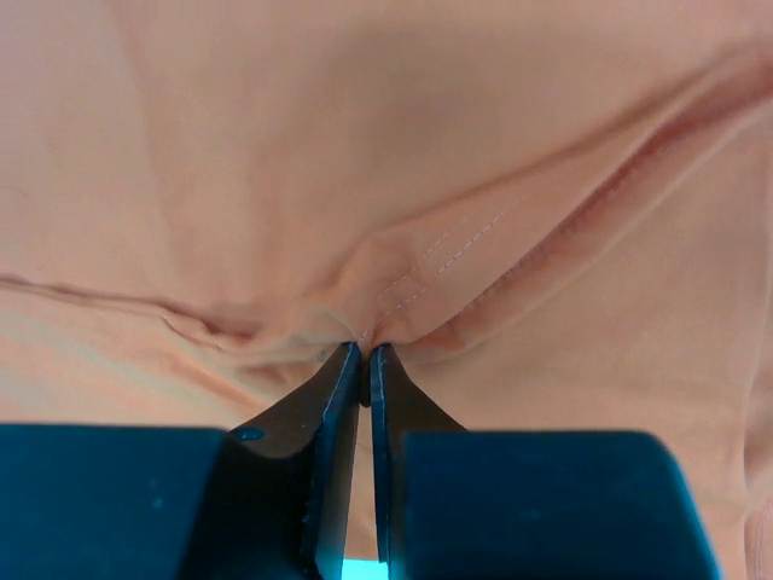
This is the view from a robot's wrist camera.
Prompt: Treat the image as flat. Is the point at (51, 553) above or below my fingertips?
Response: below

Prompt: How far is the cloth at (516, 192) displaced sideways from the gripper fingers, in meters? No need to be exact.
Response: 0.05 m to the right

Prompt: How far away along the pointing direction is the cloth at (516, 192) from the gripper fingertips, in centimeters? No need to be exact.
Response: 4 cm

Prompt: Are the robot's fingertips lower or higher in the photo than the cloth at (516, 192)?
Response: lower

